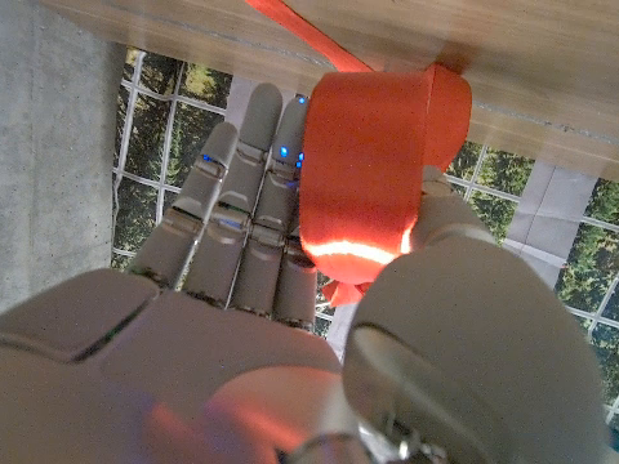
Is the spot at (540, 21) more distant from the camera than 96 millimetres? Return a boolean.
True
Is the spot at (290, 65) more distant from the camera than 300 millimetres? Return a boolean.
True
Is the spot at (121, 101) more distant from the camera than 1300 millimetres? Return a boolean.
False
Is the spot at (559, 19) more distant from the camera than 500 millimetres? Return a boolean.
False
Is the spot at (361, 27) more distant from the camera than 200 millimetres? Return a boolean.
True
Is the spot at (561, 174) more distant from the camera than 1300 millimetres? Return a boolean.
False
